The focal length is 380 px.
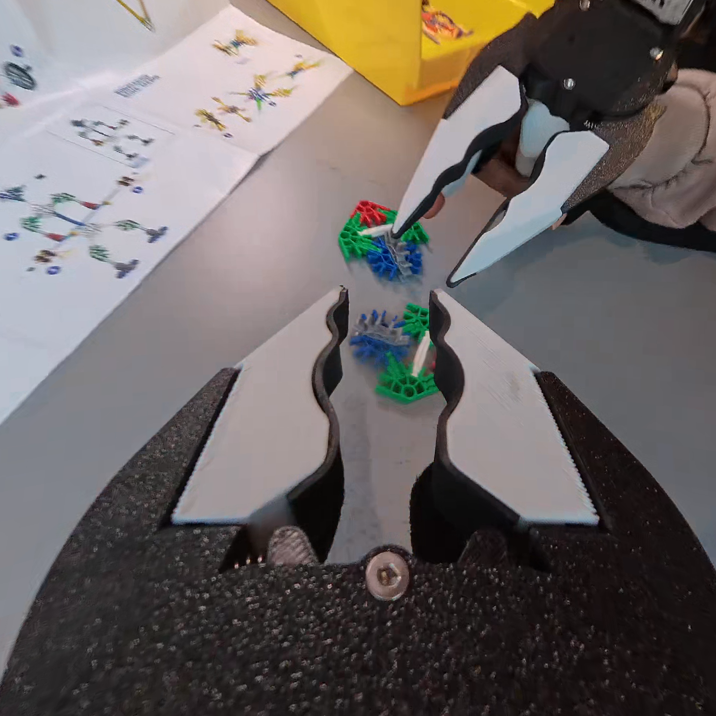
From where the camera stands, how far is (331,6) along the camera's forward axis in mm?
343

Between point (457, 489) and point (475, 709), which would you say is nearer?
point (475, 709)

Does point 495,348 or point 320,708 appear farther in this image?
point 495,348

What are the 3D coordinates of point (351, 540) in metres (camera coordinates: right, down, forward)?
(-0.001, 0.085, 0.187)

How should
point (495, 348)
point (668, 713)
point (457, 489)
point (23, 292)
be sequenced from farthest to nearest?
point (23, 292)
point (495, 348)
point (457, 489)
point (668, 713)

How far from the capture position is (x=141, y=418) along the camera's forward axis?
0.678 feet

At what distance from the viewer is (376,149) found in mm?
321

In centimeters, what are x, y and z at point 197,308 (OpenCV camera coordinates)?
(-9.3, -3.1, 23.7)

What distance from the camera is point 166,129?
0.305 metres

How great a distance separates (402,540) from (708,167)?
32.6 cm

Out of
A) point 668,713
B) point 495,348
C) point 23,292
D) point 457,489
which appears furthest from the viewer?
point 23,292

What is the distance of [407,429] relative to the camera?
0.213m

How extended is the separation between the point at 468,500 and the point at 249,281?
0.213 metres

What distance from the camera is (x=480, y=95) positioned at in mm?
185

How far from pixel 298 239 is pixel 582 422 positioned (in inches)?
9.10

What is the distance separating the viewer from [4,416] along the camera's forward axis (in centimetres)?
20.3

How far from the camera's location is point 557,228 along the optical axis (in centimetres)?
29.7

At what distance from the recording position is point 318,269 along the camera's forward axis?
0.847 ft

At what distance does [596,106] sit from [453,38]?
1.154ft

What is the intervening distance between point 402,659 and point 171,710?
0.083 ft

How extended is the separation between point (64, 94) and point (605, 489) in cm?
42.6

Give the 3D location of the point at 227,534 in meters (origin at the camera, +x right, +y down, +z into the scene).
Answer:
(-0.020, 0.028, 0.065)
